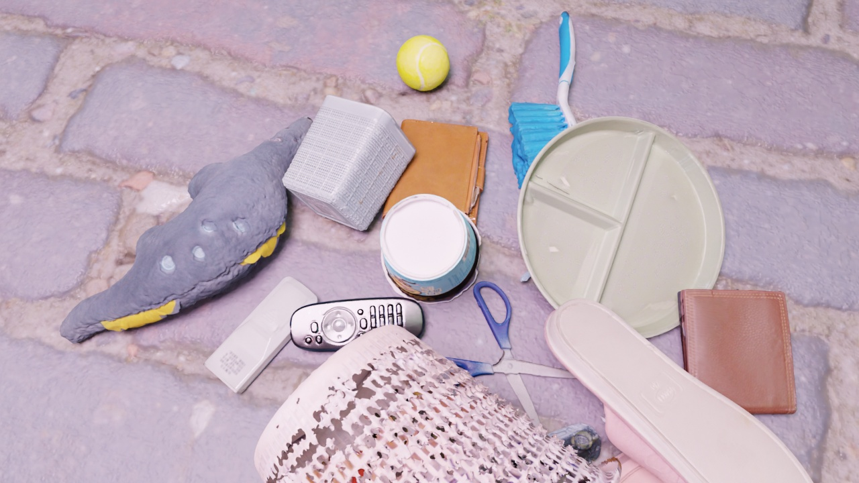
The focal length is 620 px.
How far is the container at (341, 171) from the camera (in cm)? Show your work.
Edges: (380, 108), (322, 216)
True span across the line of sight ≈ 13.3 cm
Span in the image = √((380 − 322)² + (216 − 108)²) = 123 px
Distance = focal length × true span ÷ span in the image = 620 × 13.3 ÷ 123 = 67.0 cm
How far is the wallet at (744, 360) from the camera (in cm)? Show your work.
Edges: (753, 290), (753, 414)
True span across the line of sight ≈ 12.1 cm
Span in the image = 414 − 290 = 124 px
Distance = focal length × true span ÷ span in the image = 620 × 12.1 ÷ 124 = 60.5 cm
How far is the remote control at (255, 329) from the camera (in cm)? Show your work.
Edges: (306, 286), (220, 380)
True span across the line of sight ≈ 13.1 cm
Span in the image = √((306 − 220)² + (380 − 286)²) = 127 px
Distance = focal length × true span ÷ span in the image = 620 × 13.1 ÷ 127 = 64.0 cm
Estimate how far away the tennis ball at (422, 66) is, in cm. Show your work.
Edges: (422, 34), (422, 91)
True span across the line of sight ≈ 7.0 cm
Span in the image = 91 − 34 = 57 px
Distance = focal length × true span ÷ span in the image = 620 × 7.0 ÷ 57 = 76.1 cm
